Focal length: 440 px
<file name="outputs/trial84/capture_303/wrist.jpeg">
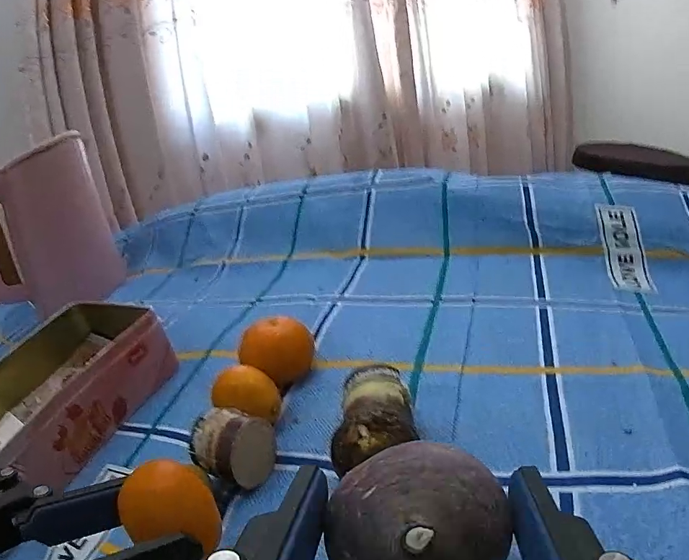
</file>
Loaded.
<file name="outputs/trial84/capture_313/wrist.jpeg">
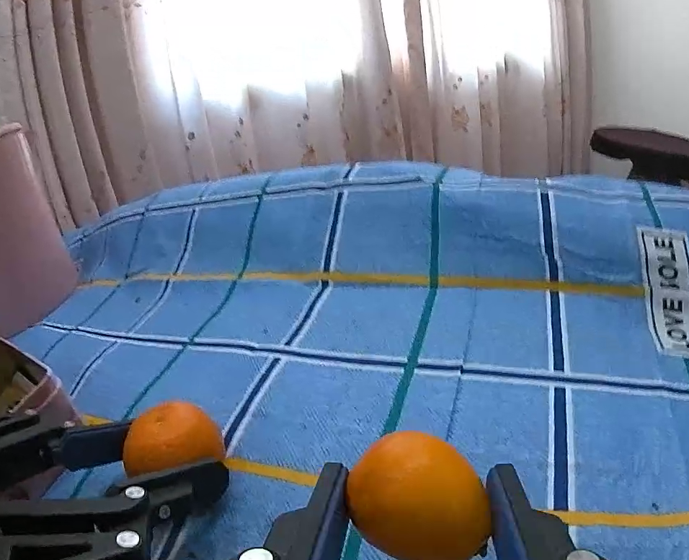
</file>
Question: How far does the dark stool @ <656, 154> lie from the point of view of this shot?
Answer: Roughly 141.5 centimetres.

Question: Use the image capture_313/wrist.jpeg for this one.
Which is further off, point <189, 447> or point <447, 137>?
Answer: Point <447, 137>.

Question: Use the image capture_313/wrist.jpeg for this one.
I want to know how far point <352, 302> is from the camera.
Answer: Roughly 28.6 centimetres.

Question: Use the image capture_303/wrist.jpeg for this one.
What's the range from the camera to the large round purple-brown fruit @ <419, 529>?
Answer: Roughly 8.3 centimetres.

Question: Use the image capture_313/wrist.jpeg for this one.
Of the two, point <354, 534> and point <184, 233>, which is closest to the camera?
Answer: Point <354, 534>.

